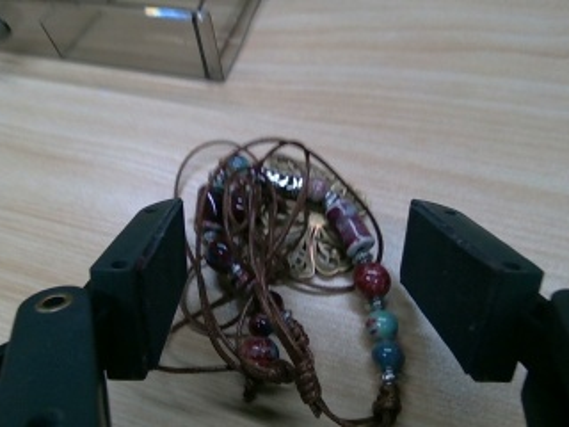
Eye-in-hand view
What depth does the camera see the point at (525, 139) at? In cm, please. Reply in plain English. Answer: Close to 14.0 cm.
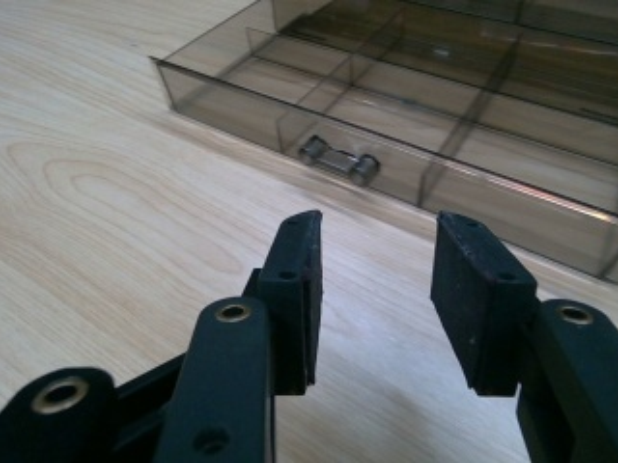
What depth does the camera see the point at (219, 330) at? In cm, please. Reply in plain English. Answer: Close to 6.6 cm.
